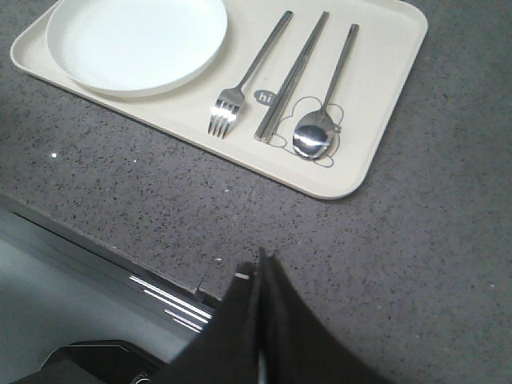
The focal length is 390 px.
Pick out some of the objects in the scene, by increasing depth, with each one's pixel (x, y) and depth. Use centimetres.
- silver spoon: [313, 136]; 35.8 cm
- silver fork: [226, 110]; 36.7 cm
- metal chopsticks: [268, 126]; 36.8 cm
- white plate: [128, 48]; 41.4 cm
- cream tray: [392, 34]; 42.8 cm

